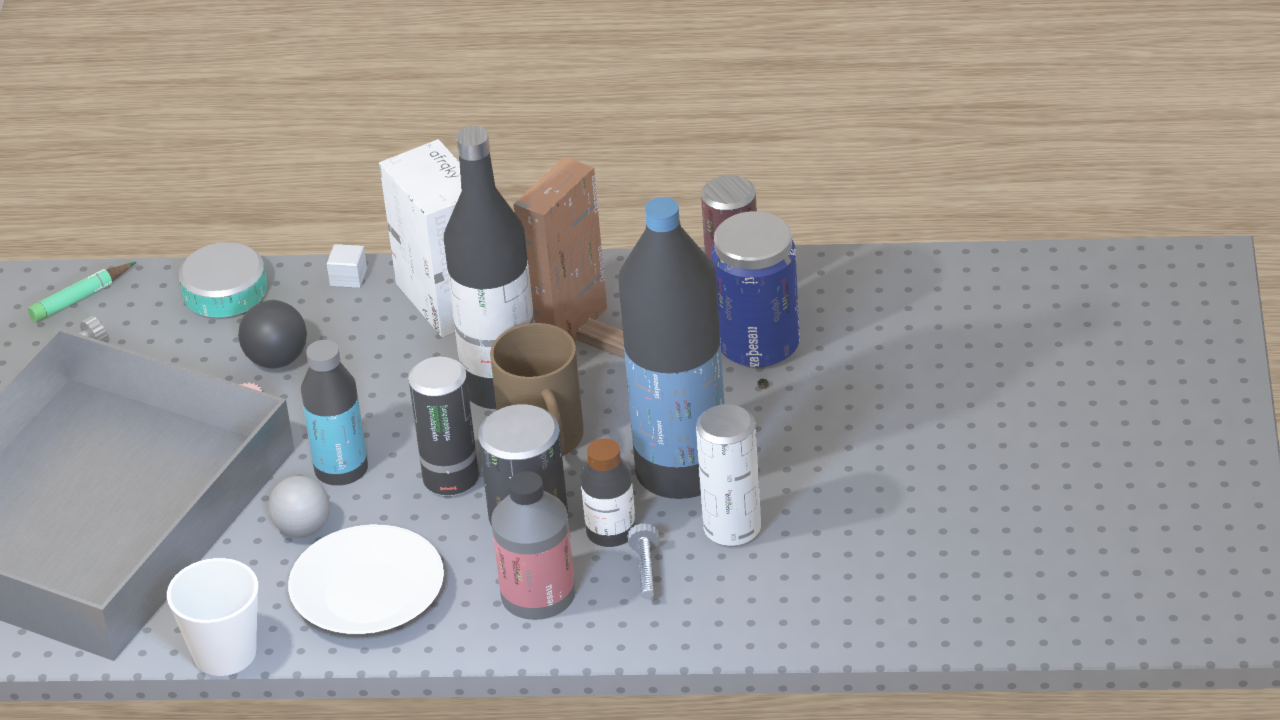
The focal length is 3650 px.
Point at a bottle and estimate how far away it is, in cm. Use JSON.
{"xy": [607, 494], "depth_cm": 331.1}
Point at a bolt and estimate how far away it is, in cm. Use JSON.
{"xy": [644, 546], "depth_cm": 332.3}
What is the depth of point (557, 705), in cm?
415.4
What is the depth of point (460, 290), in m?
3.42
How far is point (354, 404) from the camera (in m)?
3.39
